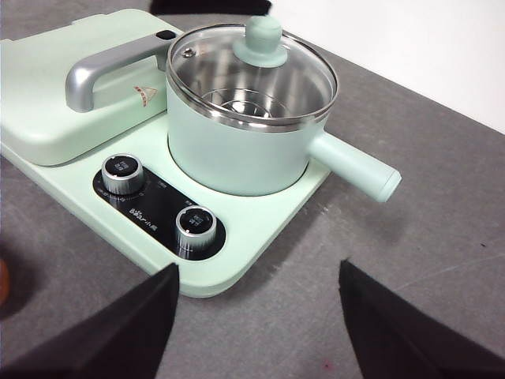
Question: the move, not forward, that aims the claw at the lid @ (249,76)?
Answer: Aiming the tool tip at the lid @ (249,76) without moving forward requires 0.9 centimeters to the left and 5.0 centimeters up.

Question: I'd like the distance from the camera to the lid @ (249,76).
Answer: Measured from the camera, the lid @ (249,76) is 31.8 centimeters away.

